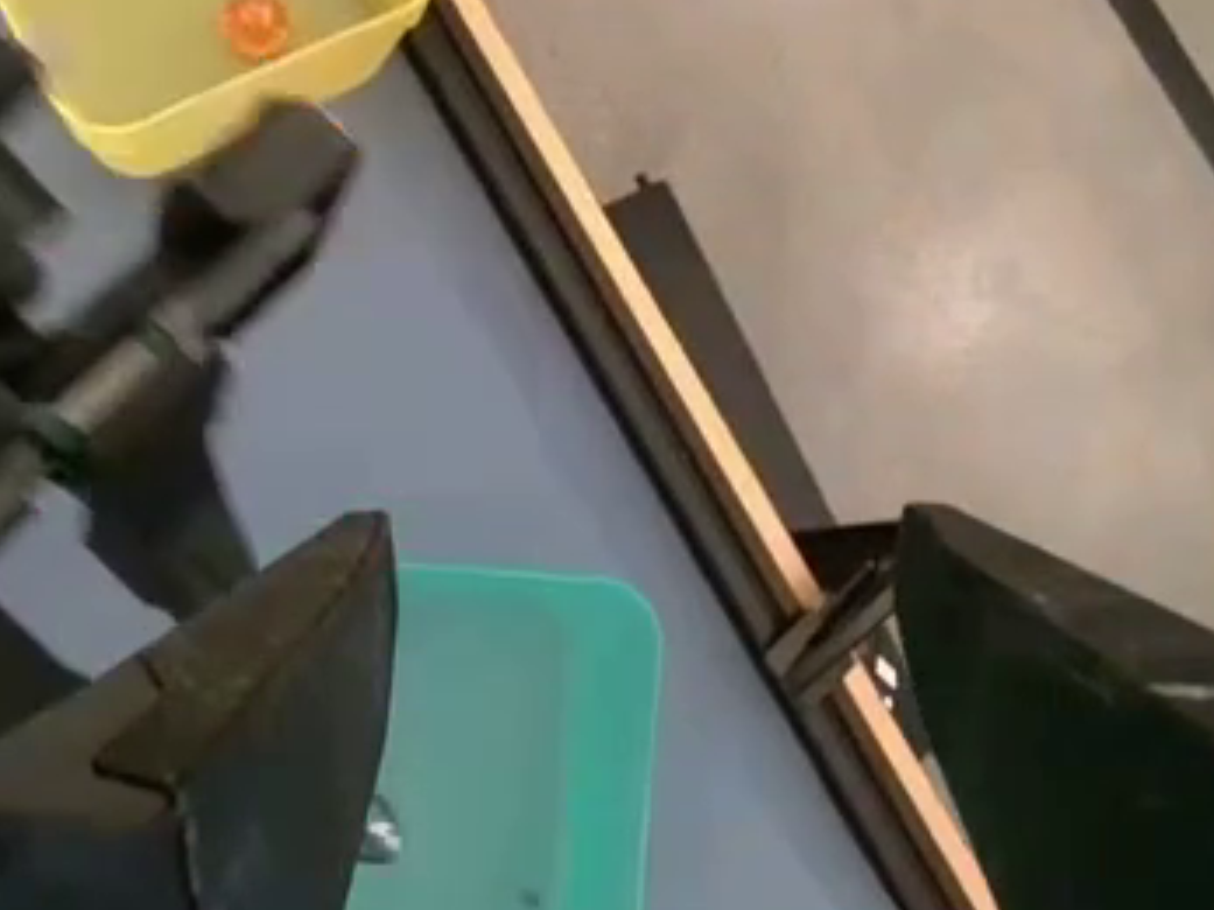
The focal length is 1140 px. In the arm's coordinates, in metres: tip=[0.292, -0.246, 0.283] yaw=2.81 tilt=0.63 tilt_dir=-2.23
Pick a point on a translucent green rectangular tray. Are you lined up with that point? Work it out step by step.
Translucent green rectangular tray: pixel (509, 775)
Going straight down, the gripper lands at: (368, 630)
Error right in the image ~ 0.049 m
Error up in the image ~ -0.049 m
Image right, in the arm's axes = (cos(yaw), sin(yaw)) = (cos(2.81), sin(2.81)) = (-0.946, 0.326)
Image up, in the arm's axes = (-sin(yaw), cos(yaw)) = (-0.326, -0.946)
Move = error right * image right + error up * image up = 0.049 * (-0.946, 0.326) + (-0.049) * (-0.326, -0.946) = (-0.030, 0.062) m
Goal = tip + move = (0.292, -0.246) + (-0.030, 0.062) = (0.262, -0.184) m
Distance to move = sqrt((-0.030)**2 + 0.062**2) = 0.069 m
Lined up (within 0.02 m)? 0.069 >= 0.02, so no
